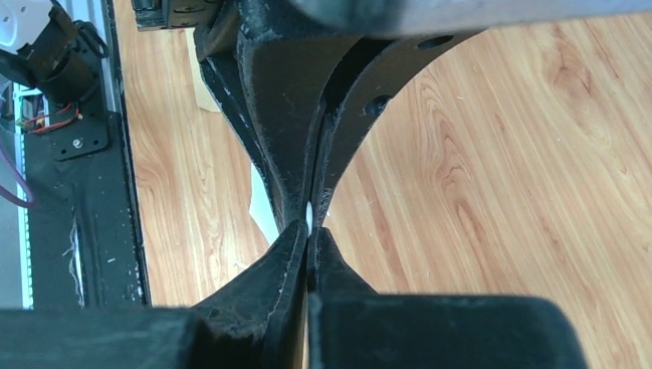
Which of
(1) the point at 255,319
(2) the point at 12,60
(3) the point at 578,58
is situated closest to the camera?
(1) the point at 255,319

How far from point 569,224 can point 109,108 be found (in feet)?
1.873

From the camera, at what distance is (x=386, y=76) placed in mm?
105

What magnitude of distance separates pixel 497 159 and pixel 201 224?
353mm

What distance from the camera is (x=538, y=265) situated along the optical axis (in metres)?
0.462

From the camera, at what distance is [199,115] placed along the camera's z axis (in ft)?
1.777

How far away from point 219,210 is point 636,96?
0.524 meters

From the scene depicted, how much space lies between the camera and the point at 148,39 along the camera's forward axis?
0.584m

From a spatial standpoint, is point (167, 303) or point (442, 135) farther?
point (442, 135)

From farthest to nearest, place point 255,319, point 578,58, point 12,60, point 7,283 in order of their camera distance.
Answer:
point 578,58, point 7,283, point 12,60, point 255,319

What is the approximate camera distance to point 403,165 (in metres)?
0.508

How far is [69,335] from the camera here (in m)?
0.033

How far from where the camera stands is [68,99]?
0.530 metres

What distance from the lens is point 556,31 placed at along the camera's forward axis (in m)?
0.560

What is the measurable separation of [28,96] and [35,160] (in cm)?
9.8

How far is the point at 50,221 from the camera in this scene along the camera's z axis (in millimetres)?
498

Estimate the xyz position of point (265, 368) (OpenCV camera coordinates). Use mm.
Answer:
(-8, 25, 59)

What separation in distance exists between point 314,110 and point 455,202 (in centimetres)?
41.3

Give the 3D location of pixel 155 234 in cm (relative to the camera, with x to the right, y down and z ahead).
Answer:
(-19.5, 5.7, 49.3)

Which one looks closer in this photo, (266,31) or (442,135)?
(266,31)

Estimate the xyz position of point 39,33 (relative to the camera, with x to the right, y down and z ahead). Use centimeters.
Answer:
(-28.8, -15.2, 42.9)

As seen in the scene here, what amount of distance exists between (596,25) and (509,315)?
0.664 metres

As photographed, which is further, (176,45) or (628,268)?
(176,45)
